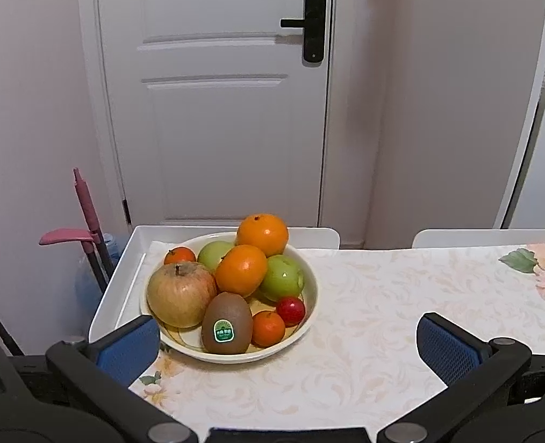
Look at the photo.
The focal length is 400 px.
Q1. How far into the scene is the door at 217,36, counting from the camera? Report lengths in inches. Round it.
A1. 45

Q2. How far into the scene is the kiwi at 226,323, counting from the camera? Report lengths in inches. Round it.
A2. 14

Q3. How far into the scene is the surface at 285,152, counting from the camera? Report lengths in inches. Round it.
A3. 54

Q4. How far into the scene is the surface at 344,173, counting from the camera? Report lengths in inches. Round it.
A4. 56

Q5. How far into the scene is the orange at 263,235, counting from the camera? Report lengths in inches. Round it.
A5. 18

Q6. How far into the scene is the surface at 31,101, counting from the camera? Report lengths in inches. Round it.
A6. 35

